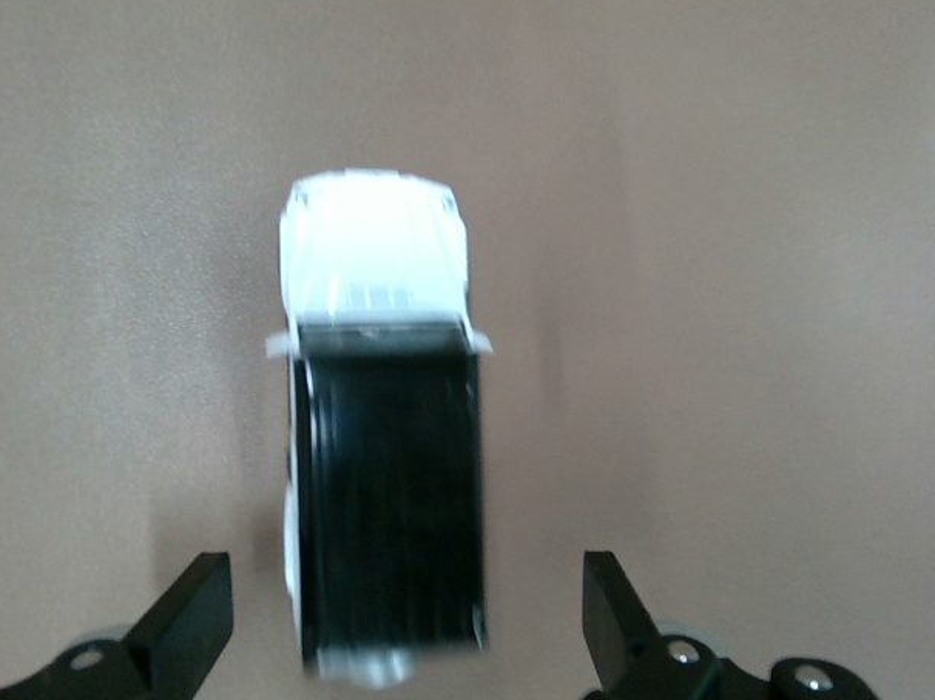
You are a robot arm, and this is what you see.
Input: To have my jaws aim straight at the black roof, which way in my camera view: up or down?
Output: up
Input: My fingers vs the black roof: how far apart, left to right?
Output: left: 0.2 cm
